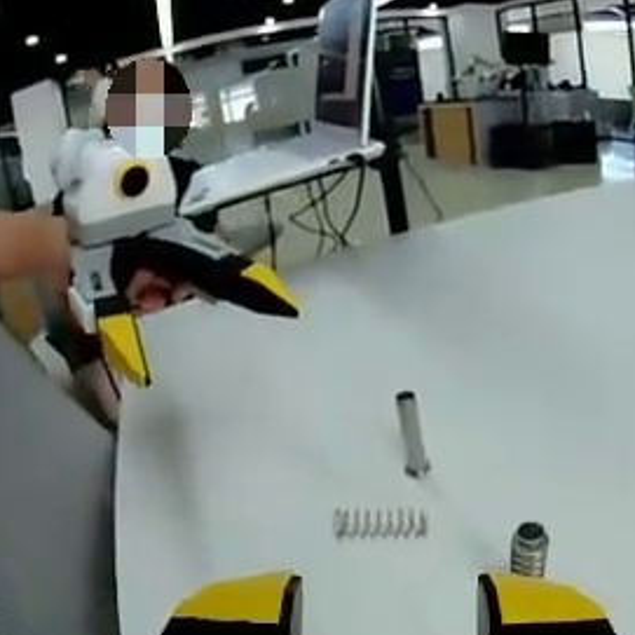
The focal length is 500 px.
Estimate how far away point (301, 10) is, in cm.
464.5
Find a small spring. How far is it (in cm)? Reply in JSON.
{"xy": [347, 521], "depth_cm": 27.6}
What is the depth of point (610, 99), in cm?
494.8
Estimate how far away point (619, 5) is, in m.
4.28
